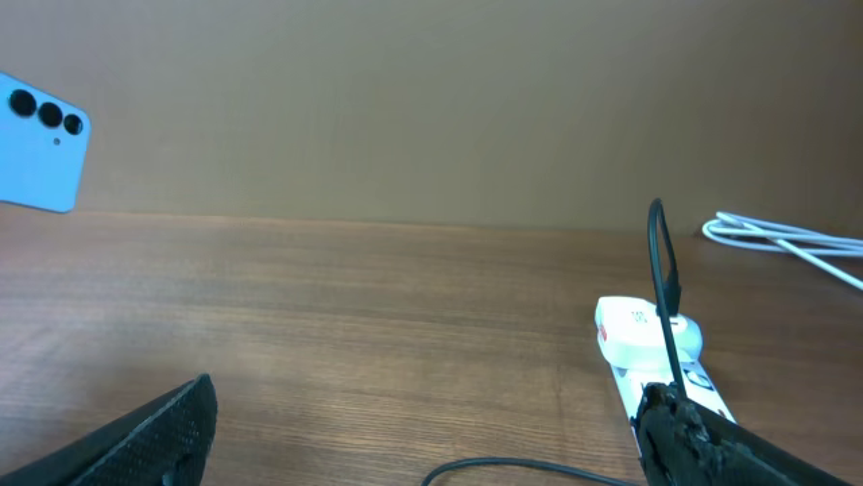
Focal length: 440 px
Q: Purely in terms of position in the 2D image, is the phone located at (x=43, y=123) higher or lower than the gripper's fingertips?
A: Higher
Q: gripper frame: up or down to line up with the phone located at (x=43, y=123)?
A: Up
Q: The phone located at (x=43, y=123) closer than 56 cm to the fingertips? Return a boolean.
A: True
